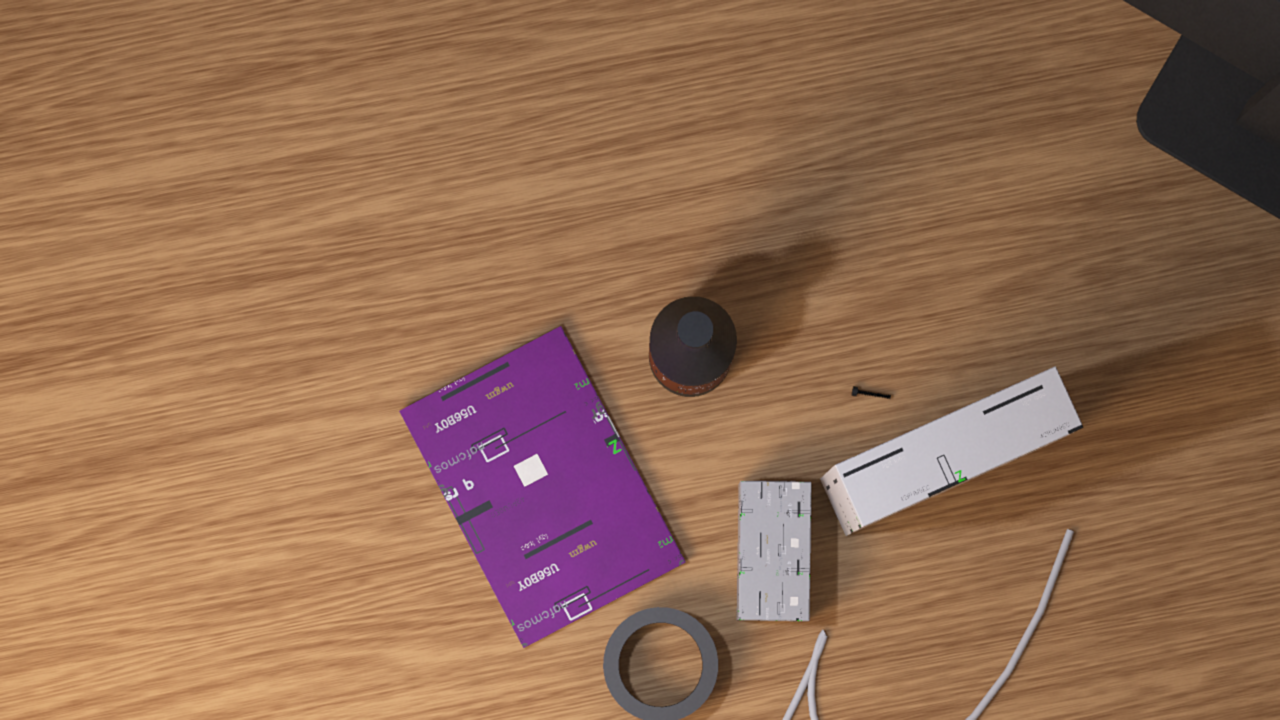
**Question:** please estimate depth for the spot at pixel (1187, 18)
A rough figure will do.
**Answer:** about 3.5 meters

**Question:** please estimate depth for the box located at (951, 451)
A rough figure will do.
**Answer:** about 3.4 meters

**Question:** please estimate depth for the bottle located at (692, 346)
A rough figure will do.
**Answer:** about 3.4 meters

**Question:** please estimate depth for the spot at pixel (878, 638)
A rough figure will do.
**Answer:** about 3.7 meters

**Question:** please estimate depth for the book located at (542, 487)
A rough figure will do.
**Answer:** about 3.6 meters

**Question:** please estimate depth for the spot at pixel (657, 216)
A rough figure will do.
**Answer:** about 3.7 meters

